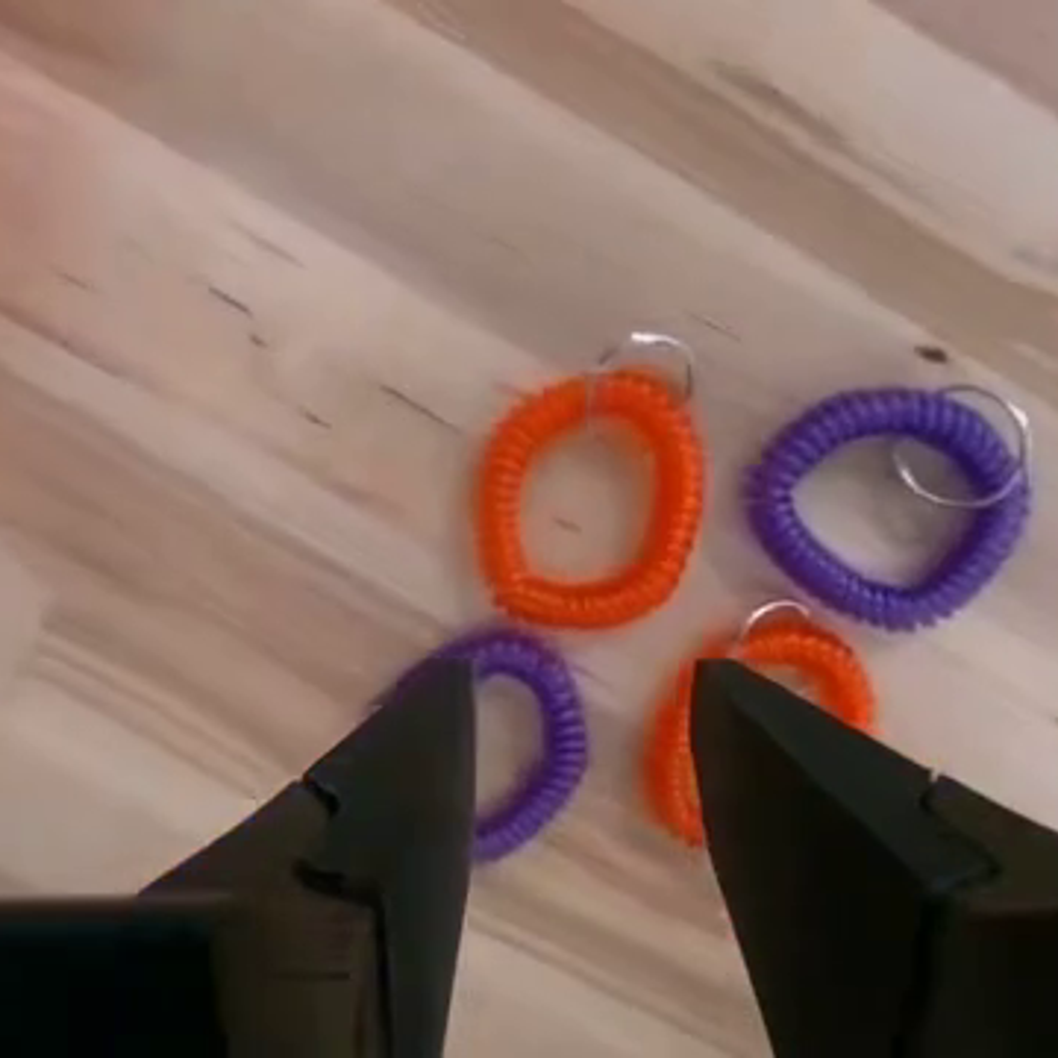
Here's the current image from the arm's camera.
Question: Quick check: is the orange-red spring keychain at (624, 395) more than 0.06 m wide?
A: Yes
B: No
Answer: B

Question: To get to the purple spring keychain at (924, 415) in this view, which way must the orange-red spring keychain at (624, 395) slide, left or right?
A: left
B: right
Answer: B

Question: Does the purple spring keychain at (924, 415) measure more than 0.08 m in width?
A: No
B: Yes
Answer: A

